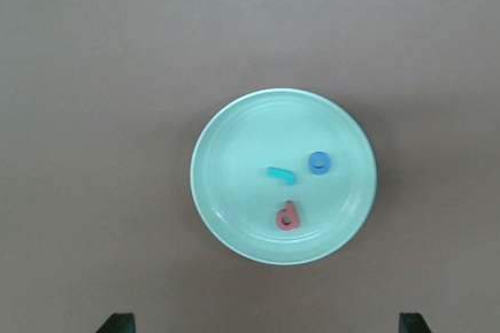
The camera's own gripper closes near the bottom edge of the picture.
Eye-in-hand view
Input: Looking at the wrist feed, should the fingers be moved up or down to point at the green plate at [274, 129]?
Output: Up
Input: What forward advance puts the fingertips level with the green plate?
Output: Approximately 12.9 inches
